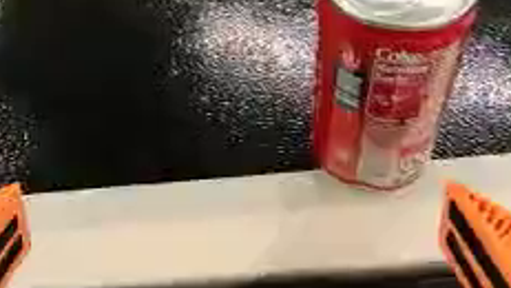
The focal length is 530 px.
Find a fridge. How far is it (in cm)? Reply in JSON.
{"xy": [167, 38], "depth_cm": 33.9}
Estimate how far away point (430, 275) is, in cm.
22.6
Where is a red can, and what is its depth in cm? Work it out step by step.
Location: (390, 72)
Edges: (316, 48), (455, 75)
Size in pixels = √((455 - 316)² + (75 - 48)²) = 142 px
Real size ≈ 5.2 cm
Distance = focal length · real size / size in pixels = 530 · 5.2 / 142 = 19.4 cm
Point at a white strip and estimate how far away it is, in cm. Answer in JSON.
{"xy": [167, 233], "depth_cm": 24.4}
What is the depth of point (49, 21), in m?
0.36
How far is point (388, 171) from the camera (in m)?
0.24
